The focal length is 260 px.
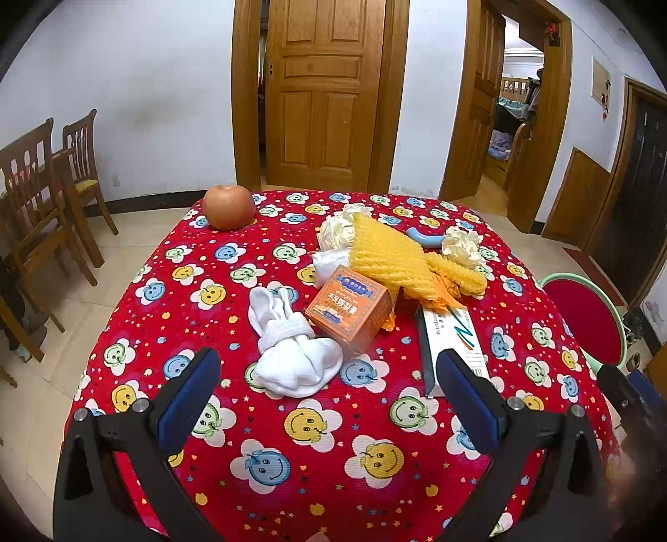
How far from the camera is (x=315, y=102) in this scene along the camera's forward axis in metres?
1.425

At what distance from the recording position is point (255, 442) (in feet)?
0.455

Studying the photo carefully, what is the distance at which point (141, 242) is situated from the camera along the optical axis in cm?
129.6

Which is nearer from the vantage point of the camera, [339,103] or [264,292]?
[264,292]

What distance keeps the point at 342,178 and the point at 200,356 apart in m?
1.795

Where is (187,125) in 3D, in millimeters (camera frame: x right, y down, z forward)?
(-895, -943, 1221)

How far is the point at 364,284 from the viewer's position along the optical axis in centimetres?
18.5

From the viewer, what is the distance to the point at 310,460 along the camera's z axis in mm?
132

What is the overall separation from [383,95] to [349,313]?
5.004ft

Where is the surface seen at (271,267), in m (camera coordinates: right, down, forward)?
(-0.065, -0.009, 0.278)

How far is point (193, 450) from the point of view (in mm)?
125

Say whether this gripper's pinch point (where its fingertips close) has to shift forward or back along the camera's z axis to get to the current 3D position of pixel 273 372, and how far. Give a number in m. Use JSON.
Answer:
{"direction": "forward", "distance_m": 0.019}

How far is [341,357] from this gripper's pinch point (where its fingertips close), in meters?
0.058

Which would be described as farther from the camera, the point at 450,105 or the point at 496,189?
the point at 496,189

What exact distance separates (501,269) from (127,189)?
2.272 meters

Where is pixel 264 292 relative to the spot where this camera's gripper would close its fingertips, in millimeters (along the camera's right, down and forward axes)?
(-48, -22, 53)

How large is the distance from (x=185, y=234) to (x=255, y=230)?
0.108 metres

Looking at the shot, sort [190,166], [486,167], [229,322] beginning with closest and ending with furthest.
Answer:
1. [229,322]
2. [190,166]
3. [486,167]

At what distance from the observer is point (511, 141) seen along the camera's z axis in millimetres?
2676

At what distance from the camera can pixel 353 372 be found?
0.188 meters

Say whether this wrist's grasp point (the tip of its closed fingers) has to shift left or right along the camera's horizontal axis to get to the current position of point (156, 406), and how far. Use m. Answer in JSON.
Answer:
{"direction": "left", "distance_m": 0.055}

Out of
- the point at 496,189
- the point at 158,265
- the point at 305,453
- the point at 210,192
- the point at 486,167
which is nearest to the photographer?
the point at 305,453

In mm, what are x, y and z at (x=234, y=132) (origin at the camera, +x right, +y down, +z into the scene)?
(-576, -861, 1290)

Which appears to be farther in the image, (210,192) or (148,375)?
(210,192)

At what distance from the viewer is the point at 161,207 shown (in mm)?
1594

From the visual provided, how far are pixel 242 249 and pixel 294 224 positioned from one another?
86 millimetres

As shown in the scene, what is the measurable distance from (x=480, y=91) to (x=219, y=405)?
2290 mm
